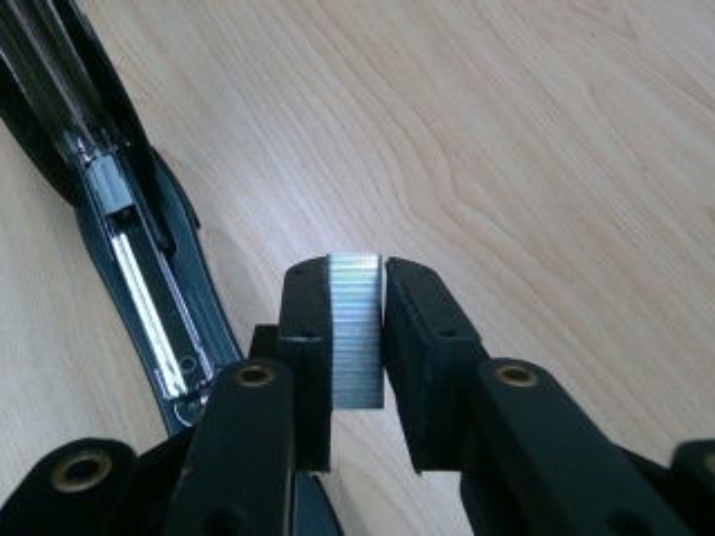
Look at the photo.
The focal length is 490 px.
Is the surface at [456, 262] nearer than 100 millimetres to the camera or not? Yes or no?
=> no
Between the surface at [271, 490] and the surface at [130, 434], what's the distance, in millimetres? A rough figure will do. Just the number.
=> 179
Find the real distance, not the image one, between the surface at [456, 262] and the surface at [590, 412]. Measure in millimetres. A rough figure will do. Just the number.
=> 86
